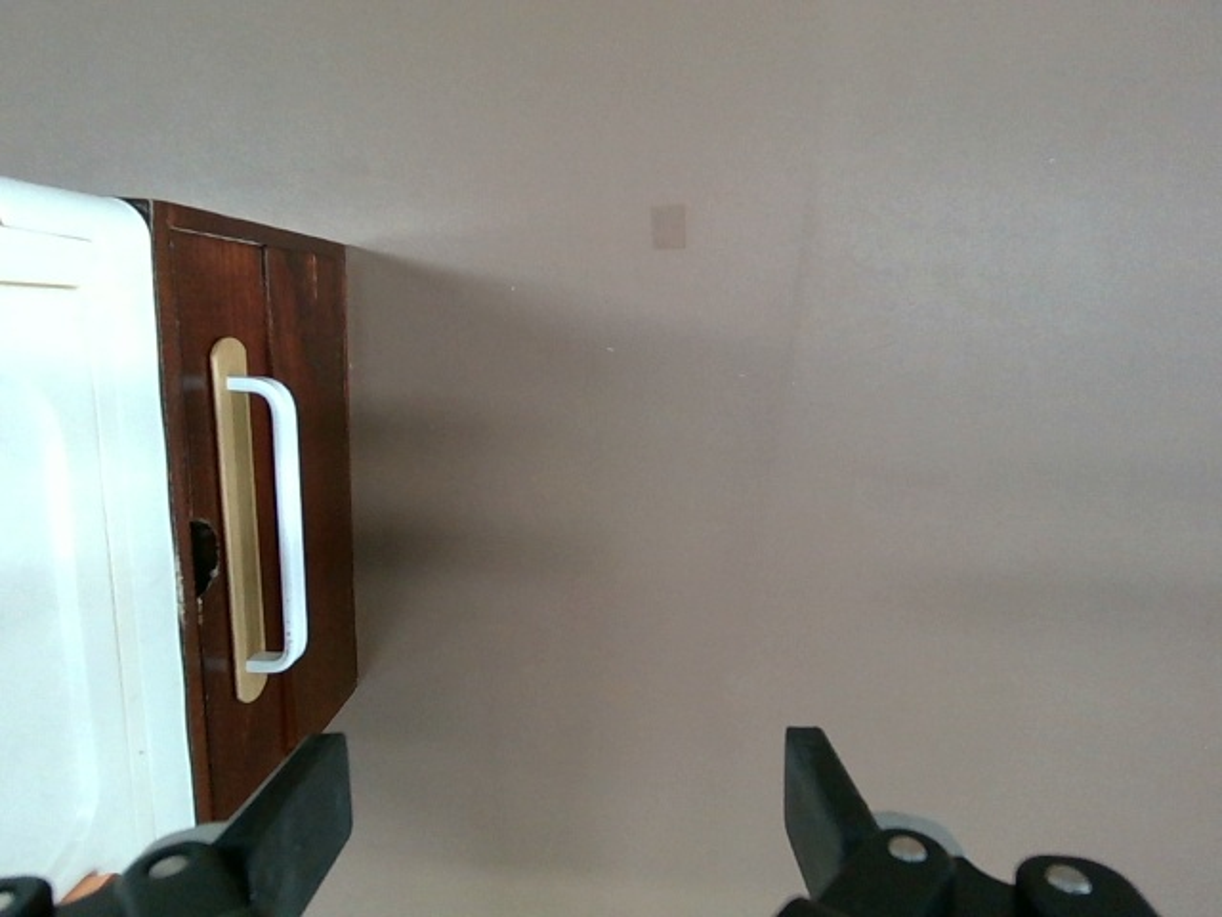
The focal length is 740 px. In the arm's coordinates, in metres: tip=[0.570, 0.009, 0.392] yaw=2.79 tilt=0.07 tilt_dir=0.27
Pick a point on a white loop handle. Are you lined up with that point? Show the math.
White loop handle: at (289, 526)
Where the gripper would land: (626, 430)
Gap right in the picture ≈ -0.184 m
Gap up in the picture ≈ -0.030 m
Picture right, in the arm's axes = (cos(yaw), sin(yaw)) = (cos(2.79), sin(2.79)) = (-0.939, 0.344)
Picture up, in the arm's axes = (-sin(yaw), cos(yaw)) = (-0.344, -0.939)
Move = gap right × picture right + gap up × picture up = -0.184 × (-0.939, 0.344) + (-0.030) × (-0.344, -0.939) = (0.183, -0.035) m
New position = tip + move = (0.570, 0.009) + (0.183, -0.035) = (0.753, -0.026) m
Length of the move = √(0.183² + (-0.035)²) = 0.186 m
Lined up (within 0.02 m)? 0.186 ≥ 0.02, so no
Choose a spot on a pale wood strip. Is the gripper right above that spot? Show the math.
Pale wood strip: at (235, 518)
Where the gripper would land: (626, 430)
Gap right in the picture ≈ -0.207 m
Gap up in the picture ≈ -0.023 m
Picture right, in the arm's axes = (cos(yaw), sin(yaw)) = (cos(2.79), sin(2.79)) = (-0.939, 0.344)
Picture up, in the arm's axes = (-sin(yaw), cos(yaw)) = (-0.344, -0.939)
Move = gap right × picture right + gap up × picture up = -0.207 × (-0.939, 0.344) + (-0.023) × (-0.344, -0.939) = (0.202, -0.050) m
New position = tip + move = (0.570, 0.009) + (0.202, -0.050) = (0.772, -0.041) m
Length of the move = √(0.202² + (-0.050)²) = 0.208 m
Lined up (within 0.02 m)? 0.208 ≥ 0.02, so no
